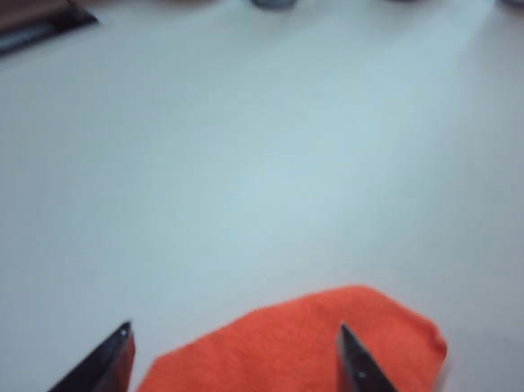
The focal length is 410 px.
Compared with the jaws, is the orange cloth near (319, 348) on the left or the right?
(1) right
(2) left
Answer: 1
Estimate how much forward motion is left before the fingertips come level with the orange cloth near (319, 348).
(1) 0.191 metres
(2) 0.098 metres
(3) 0.025 metres
(4) 0.050 metres
Answer: 2
